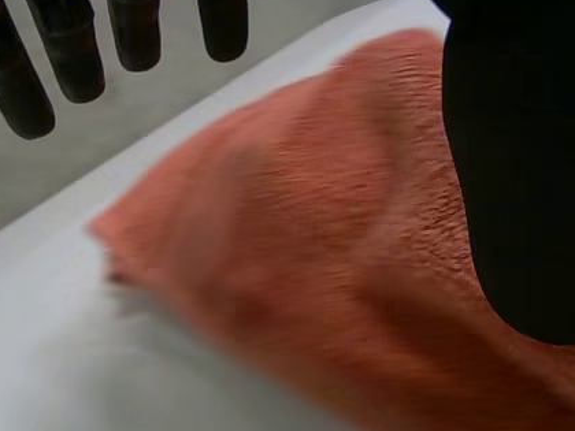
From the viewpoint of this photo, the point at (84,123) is 60.3 cm away.
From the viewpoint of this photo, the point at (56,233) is 41.2 cm away.
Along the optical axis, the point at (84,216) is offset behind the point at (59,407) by 23.7 cm.
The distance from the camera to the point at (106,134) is 62.3 cm.
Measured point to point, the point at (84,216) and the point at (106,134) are 22.8 cm apart.
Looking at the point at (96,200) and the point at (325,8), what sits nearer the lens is the point at (96,200).
